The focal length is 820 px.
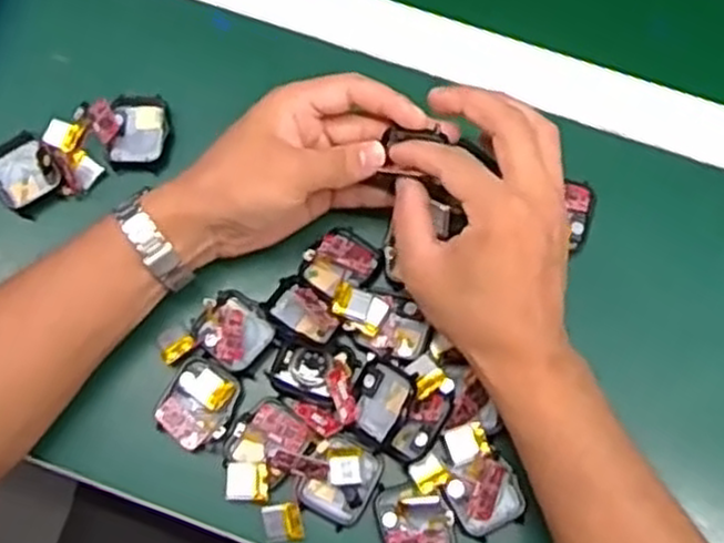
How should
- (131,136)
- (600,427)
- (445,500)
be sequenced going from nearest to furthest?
(600,427) → (445,500) → (131,136)

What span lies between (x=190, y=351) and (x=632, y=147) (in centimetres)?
28.5

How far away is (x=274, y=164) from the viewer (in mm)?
418

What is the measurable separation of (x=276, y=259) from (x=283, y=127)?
81 millimetres

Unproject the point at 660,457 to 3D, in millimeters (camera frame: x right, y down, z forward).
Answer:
(165, 103, 456)

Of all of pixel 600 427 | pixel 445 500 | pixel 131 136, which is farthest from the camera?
pixel 131 136

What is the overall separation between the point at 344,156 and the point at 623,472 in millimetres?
208

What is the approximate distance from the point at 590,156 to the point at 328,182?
0.546 feet

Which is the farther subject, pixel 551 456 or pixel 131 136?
pixel 131 136

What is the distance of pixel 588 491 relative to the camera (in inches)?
15.18

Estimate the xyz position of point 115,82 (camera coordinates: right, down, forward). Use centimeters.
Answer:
(-15.6, -12.0, 51.8)

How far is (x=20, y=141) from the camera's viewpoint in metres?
0.486

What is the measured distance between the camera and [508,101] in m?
0.408

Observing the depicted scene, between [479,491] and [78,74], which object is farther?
[78,74]

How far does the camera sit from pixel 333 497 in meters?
0.440

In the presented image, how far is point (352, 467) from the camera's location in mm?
433

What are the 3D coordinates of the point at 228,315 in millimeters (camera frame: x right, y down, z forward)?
(-75, 25, 462)

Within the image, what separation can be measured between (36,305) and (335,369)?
0.159 meters

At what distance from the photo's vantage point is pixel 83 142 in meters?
0.490

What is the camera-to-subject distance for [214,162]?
1.396ft

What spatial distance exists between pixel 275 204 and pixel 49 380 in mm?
146

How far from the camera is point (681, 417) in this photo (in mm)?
461

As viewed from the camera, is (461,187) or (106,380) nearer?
(461,187)
